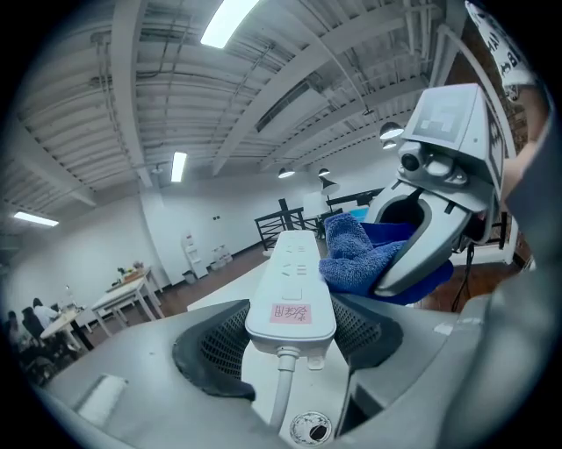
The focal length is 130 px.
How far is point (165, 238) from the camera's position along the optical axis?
2.66 meters

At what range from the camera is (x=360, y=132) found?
133.31 inches

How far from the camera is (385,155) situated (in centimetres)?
351.9

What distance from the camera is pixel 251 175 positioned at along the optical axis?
177.43 inches

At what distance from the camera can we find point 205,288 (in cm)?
235.1

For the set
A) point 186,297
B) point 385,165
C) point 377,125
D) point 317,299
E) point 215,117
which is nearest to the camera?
point 317,299

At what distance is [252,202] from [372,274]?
459.3cm

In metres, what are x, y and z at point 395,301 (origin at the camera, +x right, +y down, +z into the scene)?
(0.104, 0.071, 0.092)

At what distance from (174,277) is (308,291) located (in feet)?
13.15

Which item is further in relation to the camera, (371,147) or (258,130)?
(371,147)

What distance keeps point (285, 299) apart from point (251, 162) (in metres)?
5.03

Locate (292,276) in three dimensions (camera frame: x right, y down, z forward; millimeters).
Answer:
(7, 42, 104)

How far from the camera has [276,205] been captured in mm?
5061

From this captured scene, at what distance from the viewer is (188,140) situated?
2052 mm

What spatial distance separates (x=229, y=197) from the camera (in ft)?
13.01

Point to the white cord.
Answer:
(284, 393)

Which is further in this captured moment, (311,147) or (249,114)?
(311,147)

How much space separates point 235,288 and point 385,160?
5.33 metres

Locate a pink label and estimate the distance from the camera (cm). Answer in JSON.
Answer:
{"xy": [291, 313], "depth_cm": 7.5}
